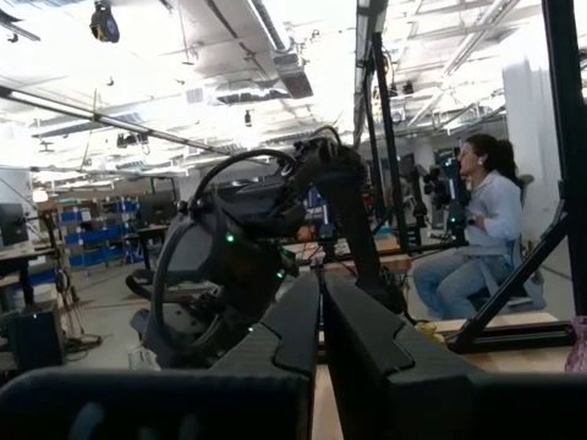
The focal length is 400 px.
ok so the surface at (190, 65) and the surface at (343, 399), which one is further away from the camera in this shot
Options: the surface at (343, 399) | the surface at (190, 65)

the surface at (190, 65)

camera to the surface at (206, 258) distance pls
Options: 60 cm | 32 cm

32 cm

distance camera the surface at (73, 242)
Options: 335 cm | 529 cm | 835 cm | 213 cm

529 cm

How far off is the surface at (73, 242) from the surface at (153, 65)?
Options: 128 cm | 265 cm

265 cm

is the surface at (454, 273) nearer to camera compared to the surface at (223, 248)
Options: No | Yes

No

